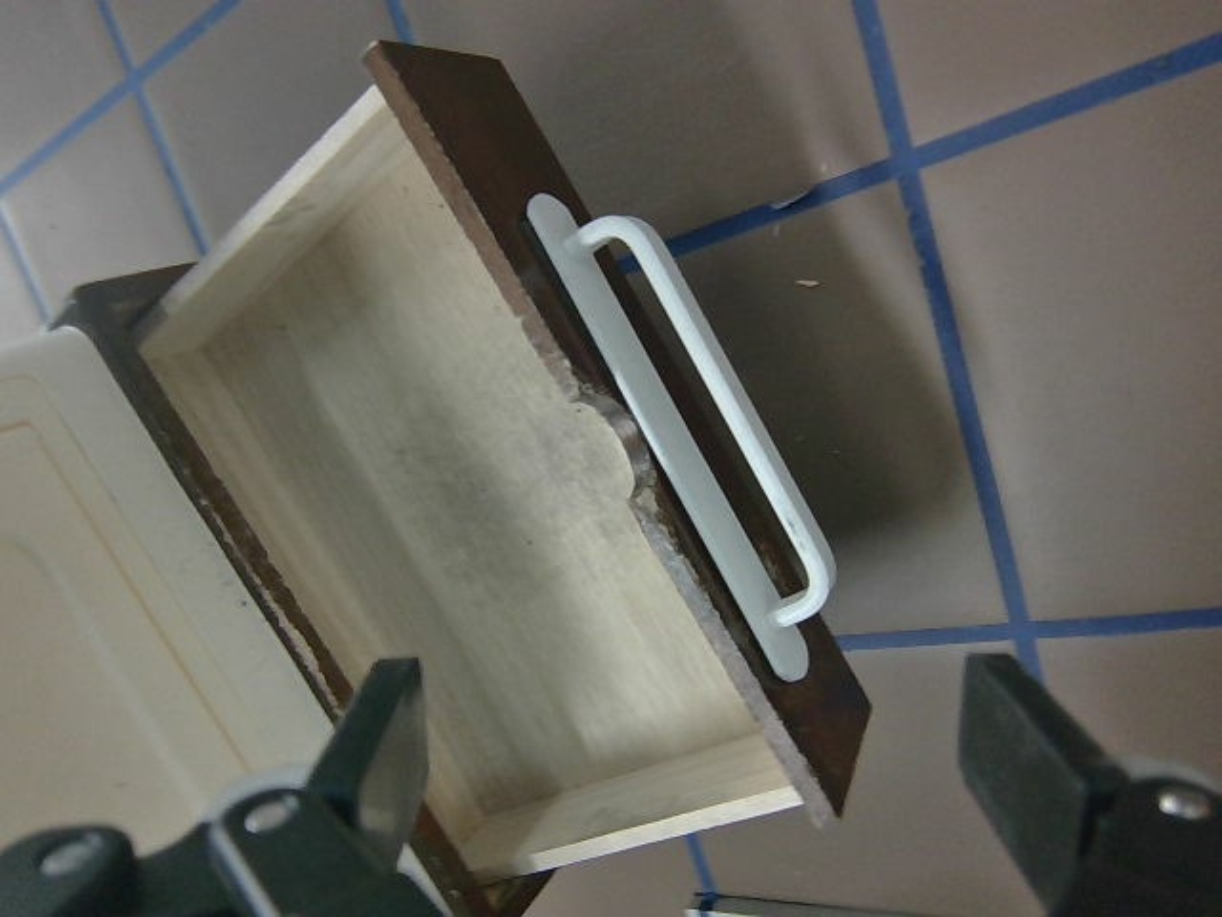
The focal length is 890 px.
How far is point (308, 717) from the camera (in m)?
0.376
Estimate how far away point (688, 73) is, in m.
0.426
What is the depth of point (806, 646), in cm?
34.5
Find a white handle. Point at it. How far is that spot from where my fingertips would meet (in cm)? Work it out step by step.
Where the fingertips would meet: pixel (691, 672), depth ≈ 15.9 cm
White handle: pixel (569, 247), depth ≈ 32.7 cm
Forward = object depth - fingertip depth = 32.7 - 15.9 = 16.8 cm
Right of the fingertips ≈ -3.2 cm
Down from the fingertips ≈ -11.4 cm
Distance = √(forward² + right² + down²) = √(16.8² + (-3.2)² + (-11.4)²) = 20.6 cm
